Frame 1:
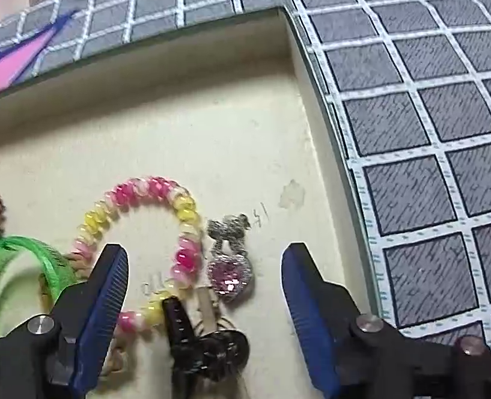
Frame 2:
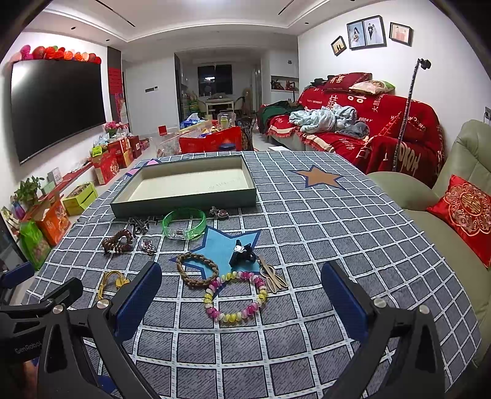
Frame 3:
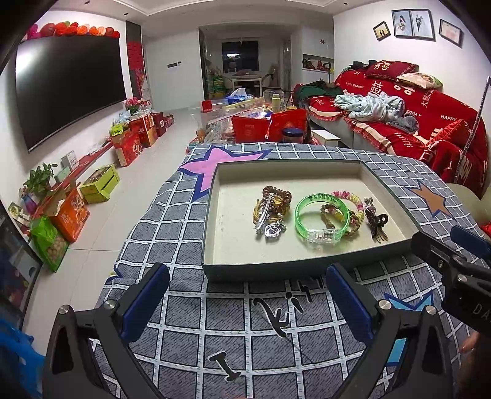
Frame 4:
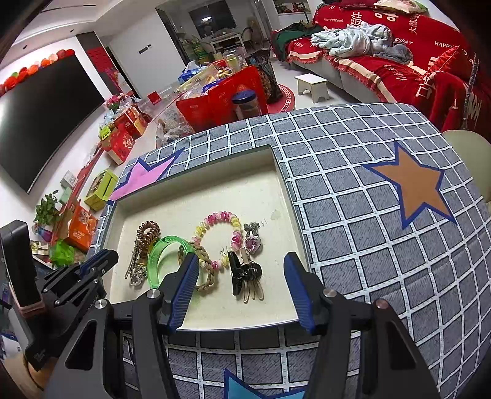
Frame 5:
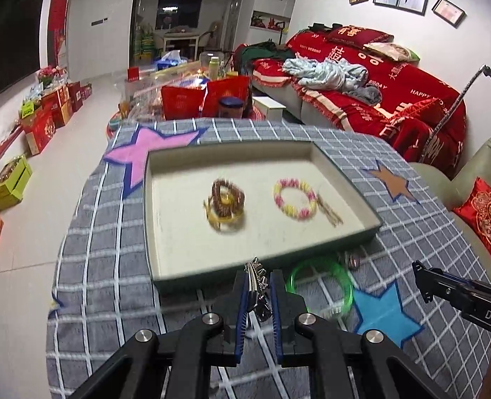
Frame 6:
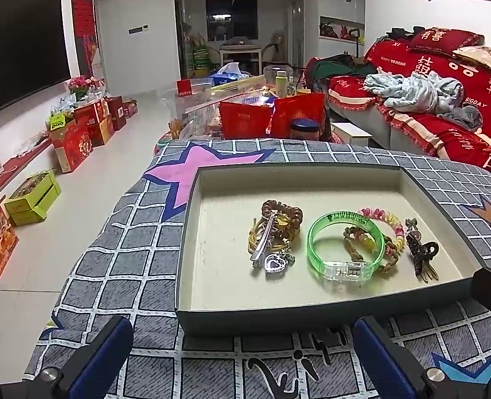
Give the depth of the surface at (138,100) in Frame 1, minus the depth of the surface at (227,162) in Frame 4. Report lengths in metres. -0.055
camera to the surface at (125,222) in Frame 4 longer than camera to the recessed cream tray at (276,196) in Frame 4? Yes
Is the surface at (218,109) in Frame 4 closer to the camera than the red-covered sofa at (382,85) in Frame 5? Yes
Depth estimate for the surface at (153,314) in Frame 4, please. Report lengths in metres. 0.063
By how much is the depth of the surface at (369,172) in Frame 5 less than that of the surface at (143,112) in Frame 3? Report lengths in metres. 1.594
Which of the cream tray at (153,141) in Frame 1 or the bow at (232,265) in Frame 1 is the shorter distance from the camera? bow
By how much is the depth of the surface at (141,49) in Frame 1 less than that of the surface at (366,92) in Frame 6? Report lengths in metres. 1.527
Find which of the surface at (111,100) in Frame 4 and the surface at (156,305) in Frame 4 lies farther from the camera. surface at (111,100) in Frame 4
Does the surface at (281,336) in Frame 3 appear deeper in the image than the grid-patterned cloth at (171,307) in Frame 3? No
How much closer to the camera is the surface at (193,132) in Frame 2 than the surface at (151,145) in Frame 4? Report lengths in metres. 0.857
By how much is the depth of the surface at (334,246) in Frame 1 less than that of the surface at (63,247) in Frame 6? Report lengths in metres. 0.932
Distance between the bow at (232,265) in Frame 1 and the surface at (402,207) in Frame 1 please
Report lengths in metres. 0.077
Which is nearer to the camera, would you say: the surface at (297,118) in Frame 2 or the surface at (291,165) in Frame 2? surface at (291,165) in Frame 2
